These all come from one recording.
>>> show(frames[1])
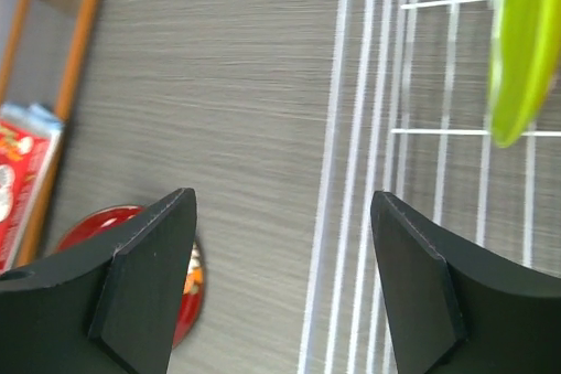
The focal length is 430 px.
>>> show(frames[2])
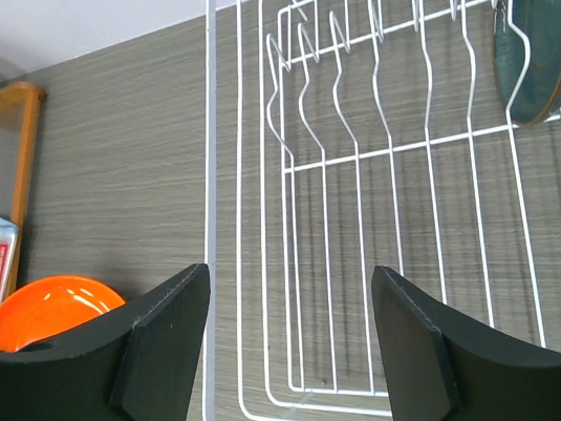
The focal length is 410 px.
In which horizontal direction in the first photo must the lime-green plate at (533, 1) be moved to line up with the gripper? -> Left.
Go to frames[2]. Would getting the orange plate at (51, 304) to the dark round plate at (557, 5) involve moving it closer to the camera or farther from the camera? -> Closer.
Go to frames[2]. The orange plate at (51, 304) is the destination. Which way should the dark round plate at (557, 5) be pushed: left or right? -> Left.
